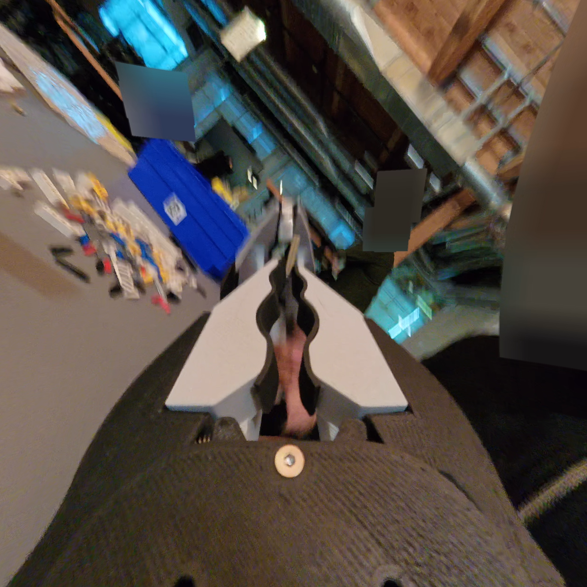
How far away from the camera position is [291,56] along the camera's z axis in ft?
14.138

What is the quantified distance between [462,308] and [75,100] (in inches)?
166.96

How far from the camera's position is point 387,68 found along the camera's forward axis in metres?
2.254

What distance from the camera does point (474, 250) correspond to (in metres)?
3.138

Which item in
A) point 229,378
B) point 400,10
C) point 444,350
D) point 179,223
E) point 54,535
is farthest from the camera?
point 400,10

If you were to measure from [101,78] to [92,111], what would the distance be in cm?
187.2

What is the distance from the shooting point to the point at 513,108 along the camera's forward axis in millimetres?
2398

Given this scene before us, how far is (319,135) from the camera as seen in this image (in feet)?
15.596

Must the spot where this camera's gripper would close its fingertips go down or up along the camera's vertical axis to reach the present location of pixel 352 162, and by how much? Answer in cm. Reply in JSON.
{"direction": "up", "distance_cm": 239.1}

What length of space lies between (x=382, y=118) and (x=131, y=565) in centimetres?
460.5

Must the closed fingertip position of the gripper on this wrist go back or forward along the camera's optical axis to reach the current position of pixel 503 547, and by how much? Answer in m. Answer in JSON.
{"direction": "back", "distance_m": 0.113}

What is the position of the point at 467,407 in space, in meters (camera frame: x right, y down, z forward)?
(0.152, 0.100, 0.214)

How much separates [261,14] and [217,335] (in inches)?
246.29

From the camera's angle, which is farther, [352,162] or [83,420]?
[352,162]

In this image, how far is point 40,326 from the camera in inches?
5.49

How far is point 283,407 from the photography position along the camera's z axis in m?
0.203

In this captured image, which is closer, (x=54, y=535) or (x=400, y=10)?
(x=54, y=535)

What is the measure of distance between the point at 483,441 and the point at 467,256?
154.72 inches

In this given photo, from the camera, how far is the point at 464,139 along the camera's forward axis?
2.276 m

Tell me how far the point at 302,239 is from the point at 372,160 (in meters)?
4.888

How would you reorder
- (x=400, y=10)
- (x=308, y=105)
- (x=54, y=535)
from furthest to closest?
(x=308, y=105), (x=400, y=10), (x=54, y=535)

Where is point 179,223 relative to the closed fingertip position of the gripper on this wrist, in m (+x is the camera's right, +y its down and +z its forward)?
(-0.208, -0.113, 0.296)

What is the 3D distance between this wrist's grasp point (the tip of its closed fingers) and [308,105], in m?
5.507

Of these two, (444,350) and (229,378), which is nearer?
(229,378)

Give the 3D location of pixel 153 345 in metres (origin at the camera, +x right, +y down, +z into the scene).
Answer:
(-0.116, 0.043, 0.203)

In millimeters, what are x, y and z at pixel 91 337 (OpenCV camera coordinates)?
(-133, 29, 162)

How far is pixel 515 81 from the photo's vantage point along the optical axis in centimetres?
220.1
